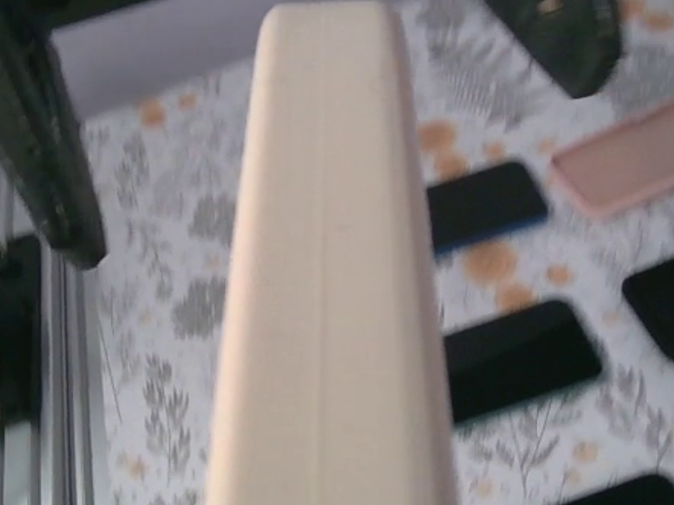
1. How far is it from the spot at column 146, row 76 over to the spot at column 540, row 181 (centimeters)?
roughly 47 centimeters
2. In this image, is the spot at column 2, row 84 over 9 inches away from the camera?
no
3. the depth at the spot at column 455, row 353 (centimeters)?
roughly 45 centimeters
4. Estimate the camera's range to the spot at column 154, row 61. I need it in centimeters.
roughly 75 centimeters
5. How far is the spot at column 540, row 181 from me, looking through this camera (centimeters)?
roughly 54 centimeters
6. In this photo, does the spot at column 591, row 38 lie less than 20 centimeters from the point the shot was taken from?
yes
